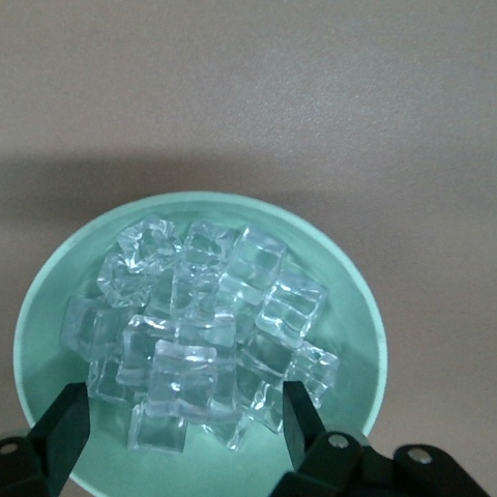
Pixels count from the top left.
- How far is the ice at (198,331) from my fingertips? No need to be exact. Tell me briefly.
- Straight-line range from the fingertips to the ice at (198,331): 3 cm.
